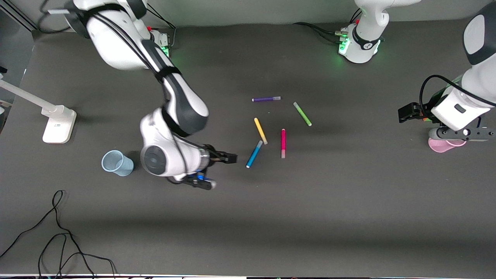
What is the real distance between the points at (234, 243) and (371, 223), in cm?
53.0
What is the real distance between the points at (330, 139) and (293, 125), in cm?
17.1
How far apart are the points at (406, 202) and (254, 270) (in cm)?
64.7
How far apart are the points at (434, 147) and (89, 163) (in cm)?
147.8
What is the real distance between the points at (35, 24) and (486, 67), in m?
1.847
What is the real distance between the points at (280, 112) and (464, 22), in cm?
107.5
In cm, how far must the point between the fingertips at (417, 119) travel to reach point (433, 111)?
20.5
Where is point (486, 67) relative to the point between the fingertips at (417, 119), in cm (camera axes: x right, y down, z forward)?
-5.7, -7.1, -26.4
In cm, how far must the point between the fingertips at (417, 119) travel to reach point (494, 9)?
32.6
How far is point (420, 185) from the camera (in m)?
1.010
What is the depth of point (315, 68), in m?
1.224
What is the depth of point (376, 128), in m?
1.105
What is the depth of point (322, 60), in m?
1.238
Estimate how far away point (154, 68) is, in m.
0.591
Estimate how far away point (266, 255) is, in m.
0.950
